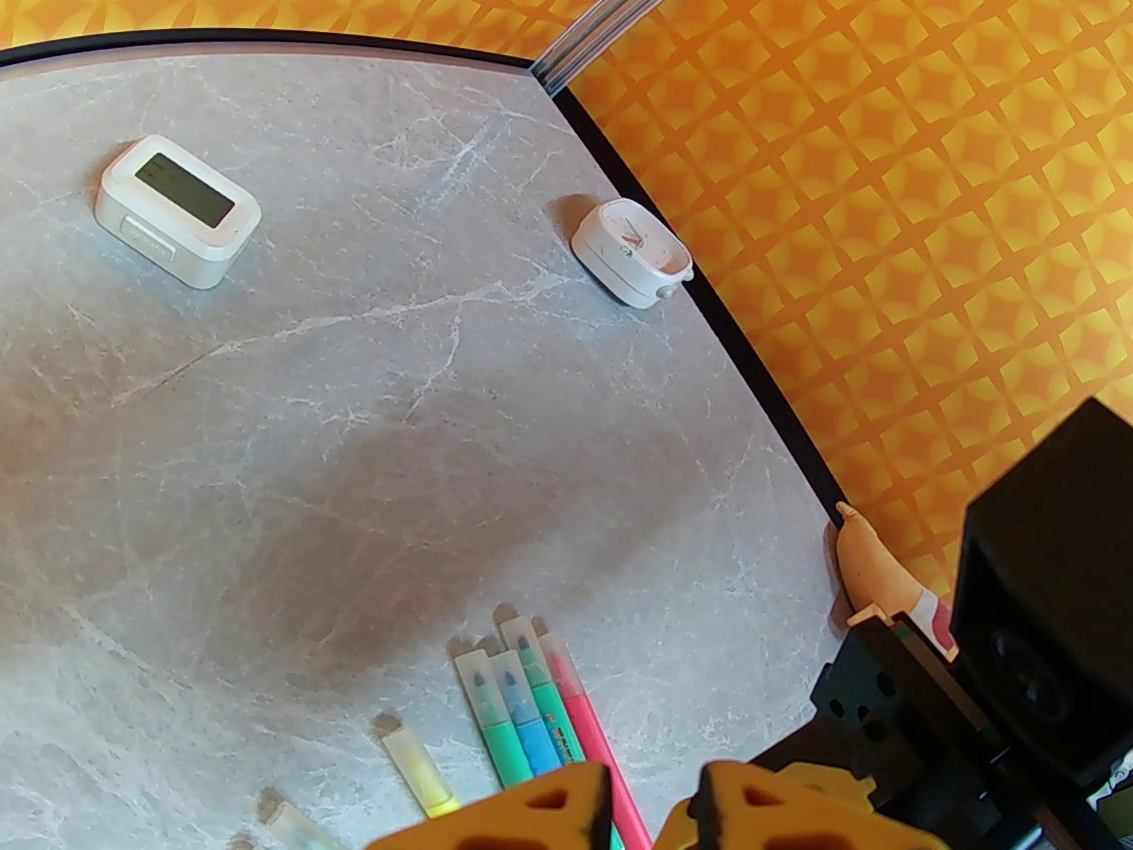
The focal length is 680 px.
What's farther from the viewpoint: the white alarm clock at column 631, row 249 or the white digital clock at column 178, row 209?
white alarm clock
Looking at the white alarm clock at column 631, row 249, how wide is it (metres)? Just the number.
0.094
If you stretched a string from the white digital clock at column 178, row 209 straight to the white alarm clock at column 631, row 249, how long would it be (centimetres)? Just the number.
33.8
